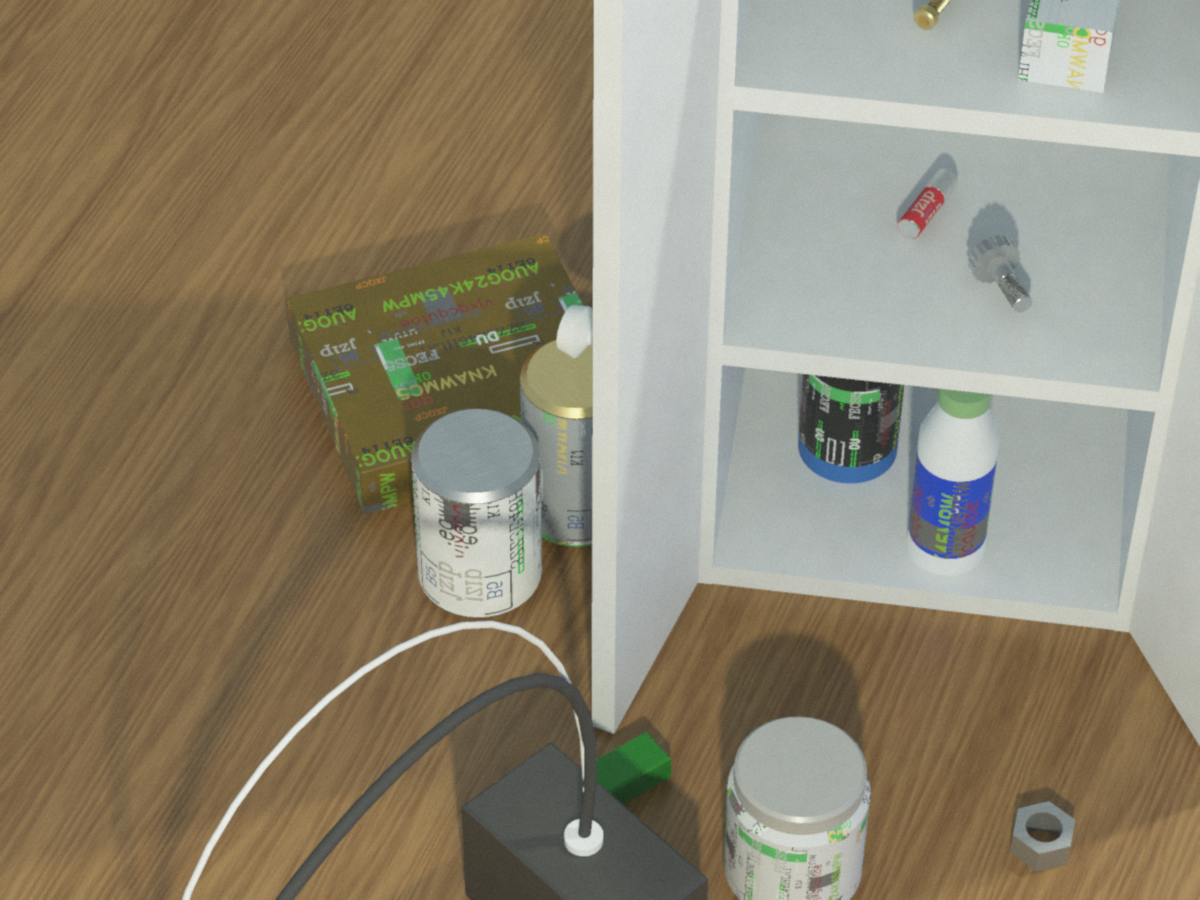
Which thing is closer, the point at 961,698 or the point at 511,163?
the point at 961,698

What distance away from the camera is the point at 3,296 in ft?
6.88

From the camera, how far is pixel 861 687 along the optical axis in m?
1.88

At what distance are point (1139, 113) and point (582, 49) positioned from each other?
0.70m

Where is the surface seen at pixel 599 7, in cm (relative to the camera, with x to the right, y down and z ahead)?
(0.0, -20.1, 146.6)

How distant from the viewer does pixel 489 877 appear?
1739 mm

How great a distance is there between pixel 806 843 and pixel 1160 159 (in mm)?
472

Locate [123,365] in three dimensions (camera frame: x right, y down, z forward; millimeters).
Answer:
(-304, -54, 2056)

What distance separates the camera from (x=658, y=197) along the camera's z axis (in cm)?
160.6

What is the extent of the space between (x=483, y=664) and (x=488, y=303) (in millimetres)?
264

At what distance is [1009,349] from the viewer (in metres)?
1.78

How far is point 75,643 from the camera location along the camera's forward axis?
1901mm

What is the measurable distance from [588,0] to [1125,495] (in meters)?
0.60

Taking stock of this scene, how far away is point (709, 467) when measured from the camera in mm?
1858

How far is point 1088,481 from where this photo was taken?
1970 mm

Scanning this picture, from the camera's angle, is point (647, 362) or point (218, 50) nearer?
point (647, 362)

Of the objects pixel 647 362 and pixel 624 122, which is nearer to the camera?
pixel 624 122
